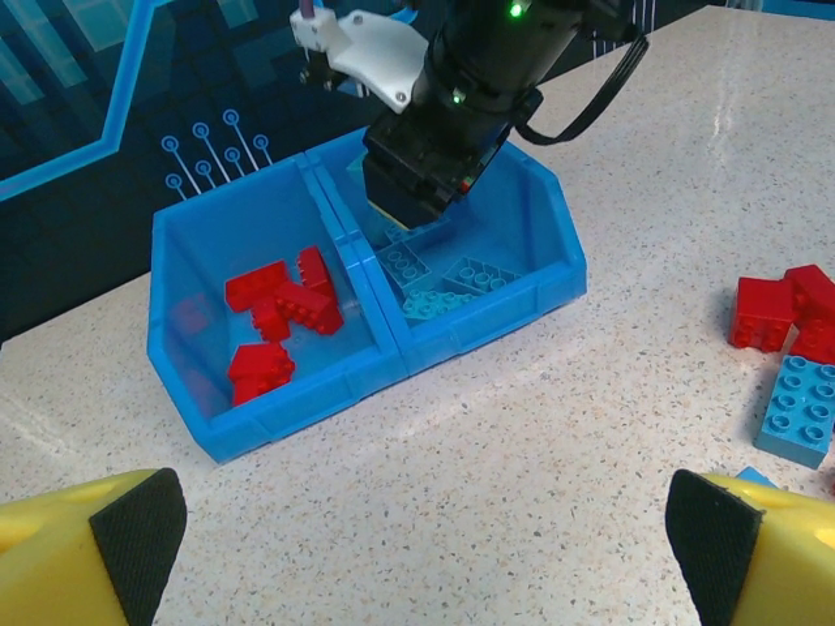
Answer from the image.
On which side of the blue brick at <796, 433> does the gripper appear in the picture, right or left?
A) right
B) left
=> B)
As the camera sees it, how much left or right, up or down, and forward or back does the blue brick at <796, 433> need to travel to get to the blue tray at <505, 251>?
A) 13.3 centimeters to the left, then 12.7 centimeters up, then 19.3 centimeters forward
B) 13.3 centimeters to the right, then 12.7 centimeters up, then 19.3 centimeters forward
C) 13.3 centimeters to the left, then 12.7 centimeters down, then 19.3 centimeters forward
D) 13.3 centimeters to the right, then 12.7 centimeters down, then 19.3 centimeters forward
=> A)
Does steering the gripper right carry it toward the small red lego at <315, 273>?
A) Yes
B) No
=> B)
To get to the small red lego at <315, 273>, does the blue brick at <796, 433> need to travel up or down in the frame?
A) down
B) up
=> B)
Tell me whether the small red lego at <315, 273> has to head closer to the camera or farther from the camera to reach the blue brick at <796, 433>.
A) closer
B) farther
=> A)
